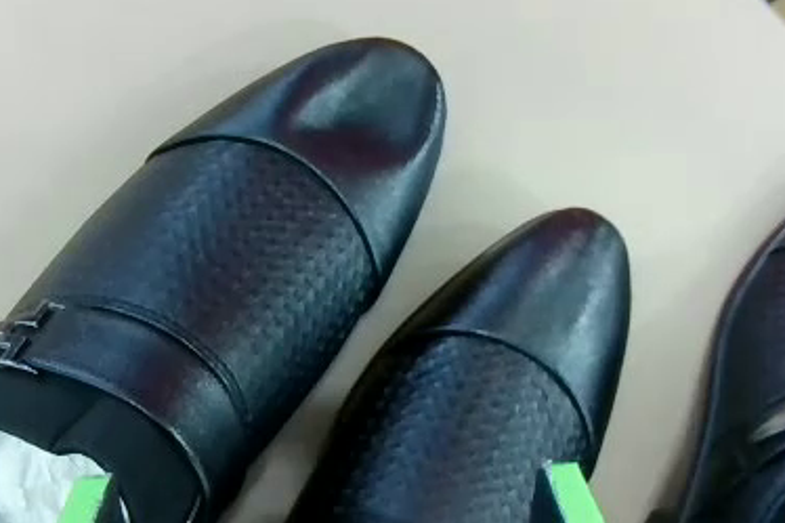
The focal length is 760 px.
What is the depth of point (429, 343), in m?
0.233
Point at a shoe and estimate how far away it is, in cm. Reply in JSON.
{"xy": [179, 328], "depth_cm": 18.3}
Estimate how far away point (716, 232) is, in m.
0.296
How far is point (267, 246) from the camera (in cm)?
20.7
